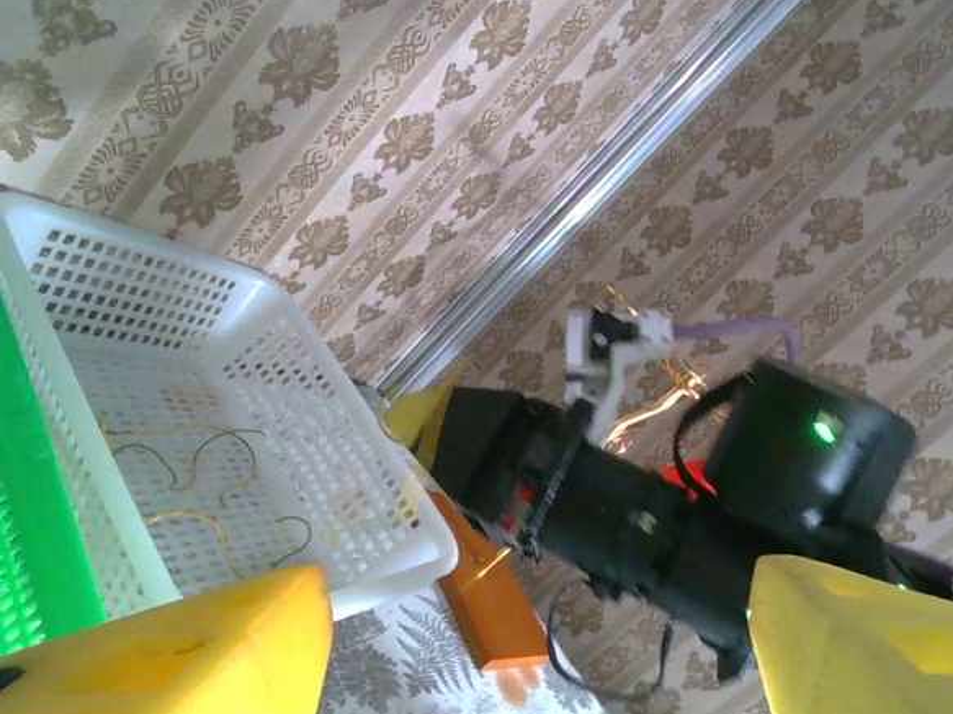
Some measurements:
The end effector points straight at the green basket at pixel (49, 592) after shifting 208 millimeters to the left and 136 millimeters down.
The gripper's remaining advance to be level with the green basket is 130 millimeters.
